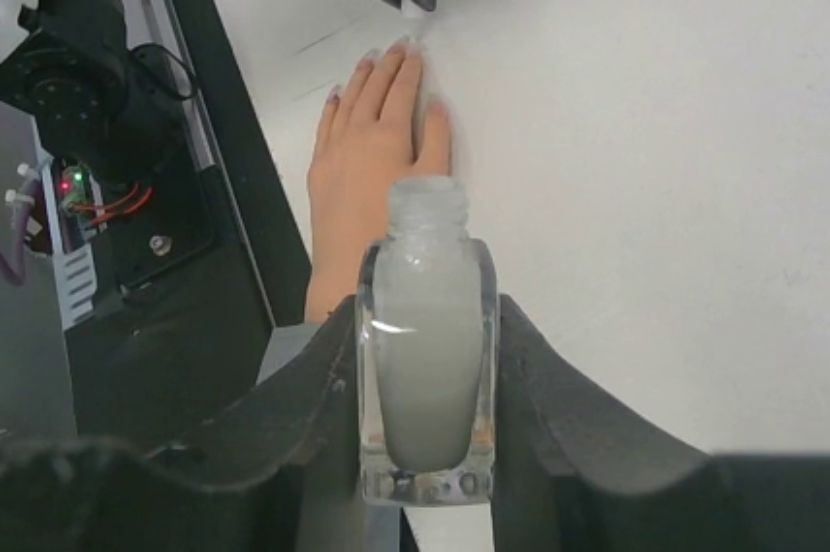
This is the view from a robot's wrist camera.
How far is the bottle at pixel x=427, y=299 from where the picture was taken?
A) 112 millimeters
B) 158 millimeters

A) 112 millimeters

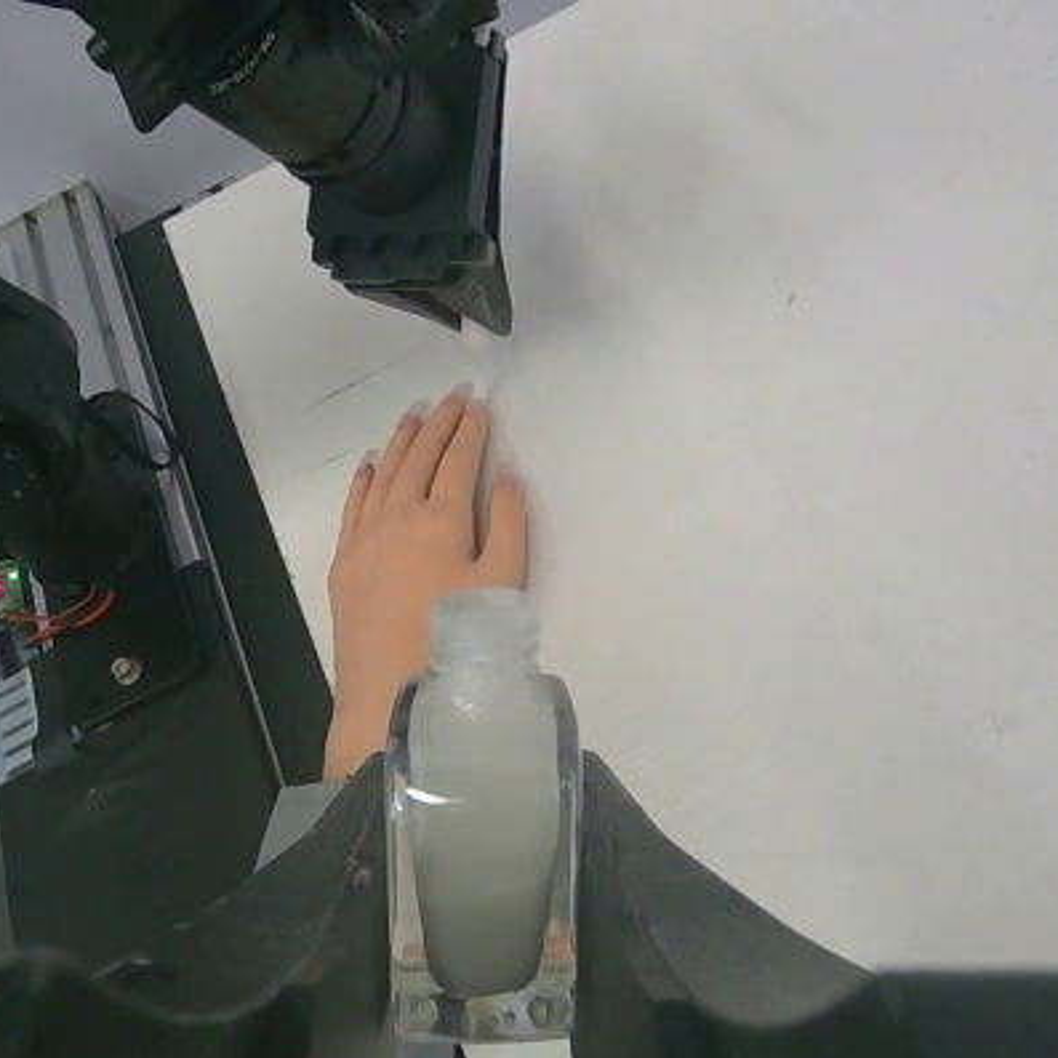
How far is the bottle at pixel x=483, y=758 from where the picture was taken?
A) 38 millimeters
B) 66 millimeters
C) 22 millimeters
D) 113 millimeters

D) 113 millimeters

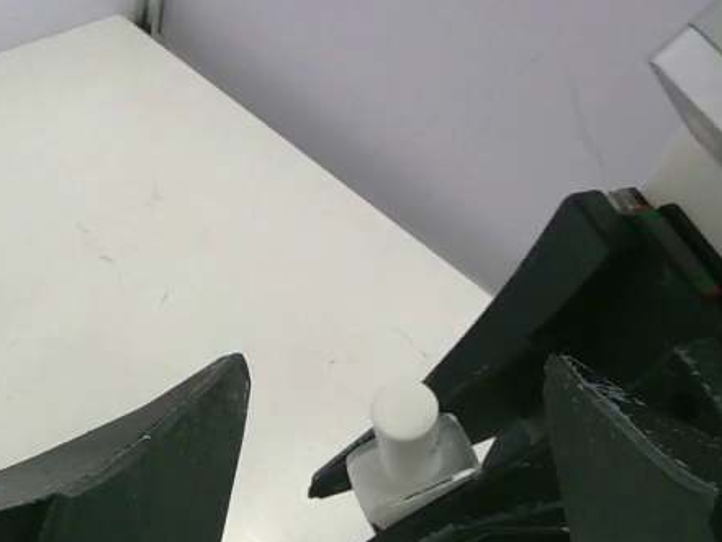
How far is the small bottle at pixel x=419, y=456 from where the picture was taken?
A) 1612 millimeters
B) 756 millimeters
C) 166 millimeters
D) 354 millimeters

C) 166 millimeters

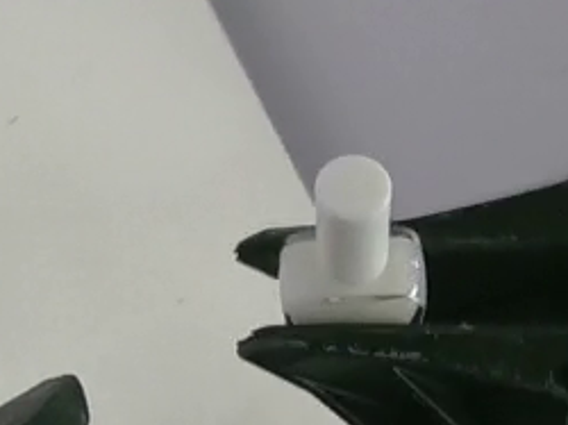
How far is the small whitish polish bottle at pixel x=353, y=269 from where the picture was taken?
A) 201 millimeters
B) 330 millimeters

A) 201 millimeters

